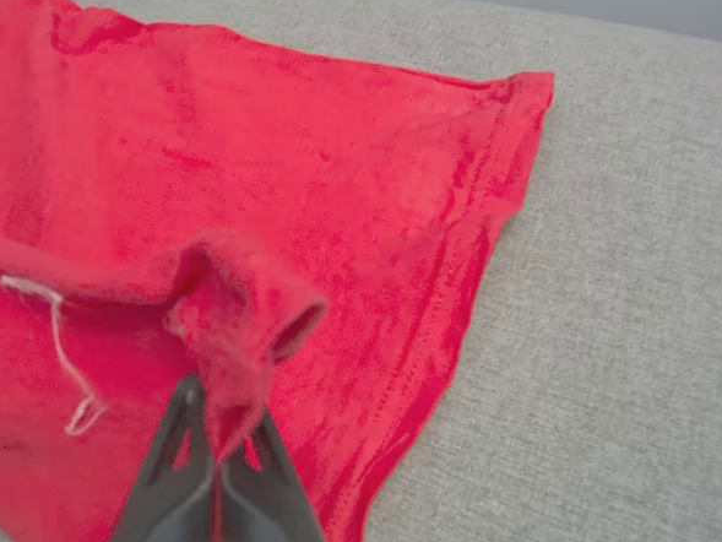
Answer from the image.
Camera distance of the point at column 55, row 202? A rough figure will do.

21 cm

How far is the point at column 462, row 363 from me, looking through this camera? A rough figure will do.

20 cm

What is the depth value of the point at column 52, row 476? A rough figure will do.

15 cm

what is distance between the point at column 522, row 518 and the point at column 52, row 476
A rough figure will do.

13 cm

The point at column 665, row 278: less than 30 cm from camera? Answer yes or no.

yes

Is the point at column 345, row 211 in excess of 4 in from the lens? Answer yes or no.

yes

